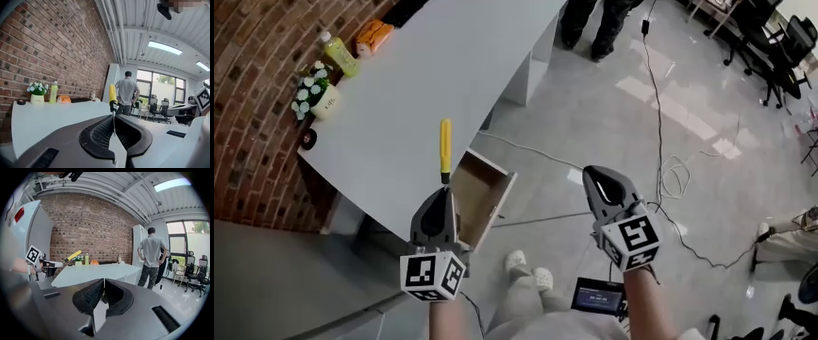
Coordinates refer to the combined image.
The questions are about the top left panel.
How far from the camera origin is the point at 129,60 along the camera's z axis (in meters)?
2.872

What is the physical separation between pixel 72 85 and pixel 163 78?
4.132 m

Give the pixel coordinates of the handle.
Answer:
[112,94]

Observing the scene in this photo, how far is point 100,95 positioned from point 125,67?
7.085 ft

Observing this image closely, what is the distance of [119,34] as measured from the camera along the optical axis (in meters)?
1.546

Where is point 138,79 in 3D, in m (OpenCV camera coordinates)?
(1.830, -0.249, 2.919)

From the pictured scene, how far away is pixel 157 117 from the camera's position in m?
1.951

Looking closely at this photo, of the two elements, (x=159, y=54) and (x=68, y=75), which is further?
(x=159, y=54)

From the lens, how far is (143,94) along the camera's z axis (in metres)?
2.725

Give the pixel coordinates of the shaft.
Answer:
(114, 123)

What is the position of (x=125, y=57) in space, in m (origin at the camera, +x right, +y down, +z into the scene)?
(0.839, -1.123, 2.300)

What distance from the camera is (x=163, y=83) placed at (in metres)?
2.391

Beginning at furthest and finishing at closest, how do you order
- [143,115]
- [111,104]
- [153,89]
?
[153,89] > [143,115] > [111,104]

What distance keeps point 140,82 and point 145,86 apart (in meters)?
0.343

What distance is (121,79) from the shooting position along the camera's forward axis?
2.922 metres

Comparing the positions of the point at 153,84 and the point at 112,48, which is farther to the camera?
the point at 153,84

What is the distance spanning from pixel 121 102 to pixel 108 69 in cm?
117.6

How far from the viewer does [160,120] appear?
1.685m

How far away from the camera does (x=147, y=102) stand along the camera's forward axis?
8.382 feet
